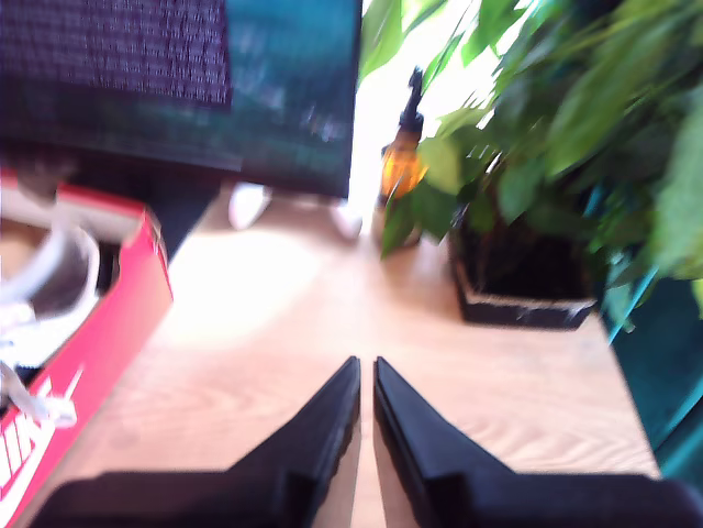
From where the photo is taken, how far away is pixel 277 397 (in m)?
0.43

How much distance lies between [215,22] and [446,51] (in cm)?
21.2

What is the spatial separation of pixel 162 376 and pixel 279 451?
1.284 feet

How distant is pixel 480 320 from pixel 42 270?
38.8 cm

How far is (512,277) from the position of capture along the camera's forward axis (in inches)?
20.91

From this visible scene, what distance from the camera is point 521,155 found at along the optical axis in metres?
0.37

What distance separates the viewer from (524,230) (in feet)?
1.66

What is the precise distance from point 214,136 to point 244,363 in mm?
201

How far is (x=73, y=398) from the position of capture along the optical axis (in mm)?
370

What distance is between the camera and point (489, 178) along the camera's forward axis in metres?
0.42

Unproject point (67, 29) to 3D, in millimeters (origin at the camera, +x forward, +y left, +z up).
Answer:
(395, 229, 185)

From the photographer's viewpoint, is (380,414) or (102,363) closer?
(380,414)

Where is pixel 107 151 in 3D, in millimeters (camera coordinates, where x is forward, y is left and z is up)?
(457, 228, 102)

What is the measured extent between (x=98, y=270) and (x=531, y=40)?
38.5 centimetres

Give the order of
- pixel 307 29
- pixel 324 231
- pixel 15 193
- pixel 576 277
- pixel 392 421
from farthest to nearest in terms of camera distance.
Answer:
pixel 324 231 > pixel 576 277 > pixel 15 193 > pixel 307 29 > pixel 392 421

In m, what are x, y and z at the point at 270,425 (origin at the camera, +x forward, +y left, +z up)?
(0.408, 0.071, -0.132)

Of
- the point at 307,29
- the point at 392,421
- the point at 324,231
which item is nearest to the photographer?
the point at 392,421

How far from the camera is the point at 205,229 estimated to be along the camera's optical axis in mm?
584

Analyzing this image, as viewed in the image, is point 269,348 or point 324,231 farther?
point 324,231

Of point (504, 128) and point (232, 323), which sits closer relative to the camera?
point (504, 128)

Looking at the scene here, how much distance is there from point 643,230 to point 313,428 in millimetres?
379

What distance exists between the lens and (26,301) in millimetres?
395

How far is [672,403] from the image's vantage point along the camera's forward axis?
0.69m
